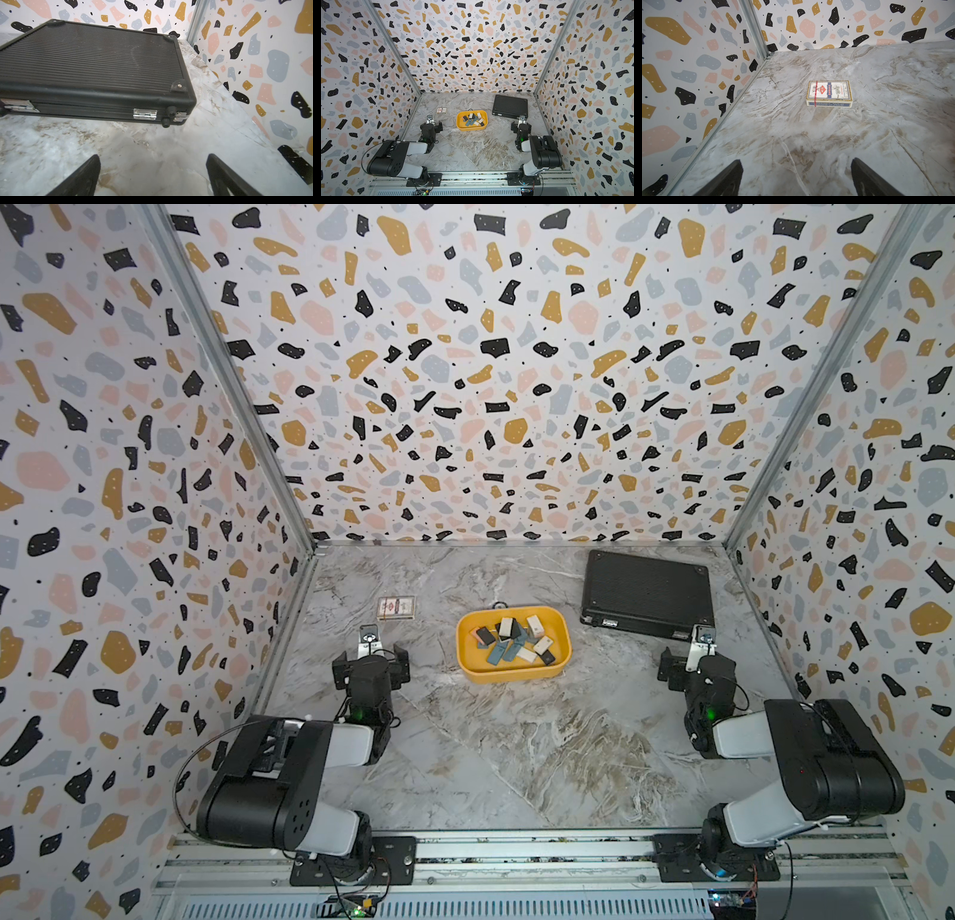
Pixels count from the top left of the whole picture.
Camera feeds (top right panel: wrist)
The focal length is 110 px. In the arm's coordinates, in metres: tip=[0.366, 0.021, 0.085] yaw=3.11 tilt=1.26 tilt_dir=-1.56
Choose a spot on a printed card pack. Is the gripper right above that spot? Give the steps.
Printed card pack: at (829, 93)
Spot straight below the gripper: (805, 184)
Offset right in the picture ≈ 0.059 m
Offset up in the picture ≈ 0.138 m
Picture right, in the arm's axes = (cos(yaw), sin(yaw)) = (cos(3.11), sin(3.11)) = (-1.000, 0.032)
Picture up, in the arm's axes = (-sin(yaw), cos(yaw)) = (-0.032, -1.000)
Move = offset right × picture right + offset up × picture up = 0.059 × (-1.000, 0.032) + 0.138 × (-0.032, -1.000) = (-0.063, -0.136) m
Goal = tip + move = (0.366, 0.021) + (-0.063, -0.136) = (0.303, -0.115) m
Length of the move = √((-0.063)² + (-0.136)²) = 0.150 m
Lined up (within 0.02 m)? 0.150 ≥ 0.02, so no
